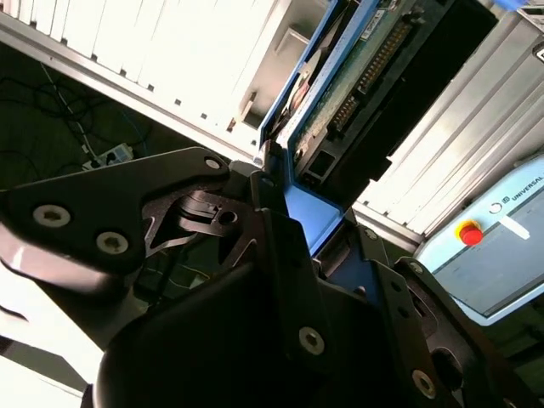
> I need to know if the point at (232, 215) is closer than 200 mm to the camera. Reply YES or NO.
YES
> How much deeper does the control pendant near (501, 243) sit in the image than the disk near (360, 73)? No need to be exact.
About 403 mm
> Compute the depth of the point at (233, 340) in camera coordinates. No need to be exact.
About 67 mm
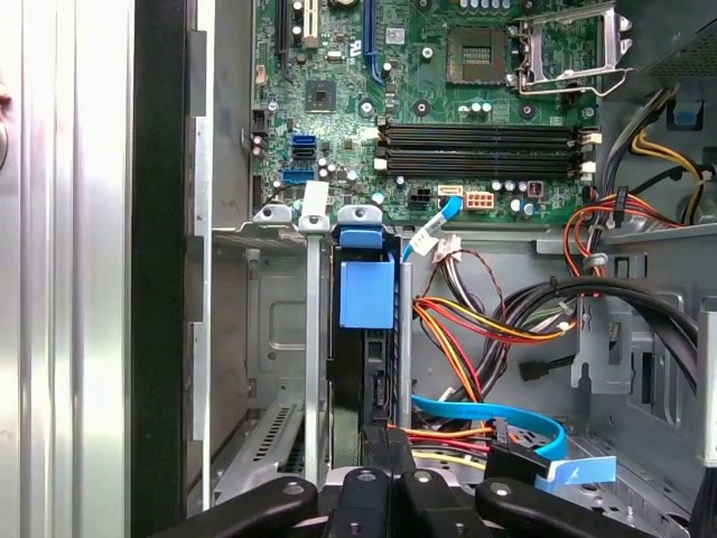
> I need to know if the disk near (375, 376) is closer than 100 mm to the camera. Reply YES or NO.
NO
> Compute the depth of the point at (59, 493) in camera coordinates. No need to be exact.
About 334 mm
